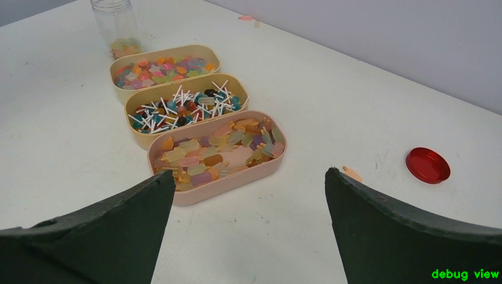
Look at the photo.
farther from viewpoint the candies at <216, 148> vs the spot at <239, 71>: spot at <239, 71>
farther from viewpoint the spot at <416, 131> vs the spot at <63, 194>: spot at <416, 131>
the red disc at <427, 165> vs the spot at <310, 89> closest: red disc at <427, 165>
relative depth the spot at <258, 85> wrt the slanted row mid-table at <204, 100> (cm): 7.6
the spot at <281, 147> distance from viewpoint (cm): 36.7
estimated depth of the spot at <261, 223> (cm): 33.3
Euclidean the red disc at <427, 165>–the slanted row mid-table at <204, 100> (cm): 38.6
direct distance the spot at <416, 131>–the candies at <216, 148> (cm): 36.8
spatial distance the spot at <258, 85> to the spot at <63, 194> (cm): 36.5
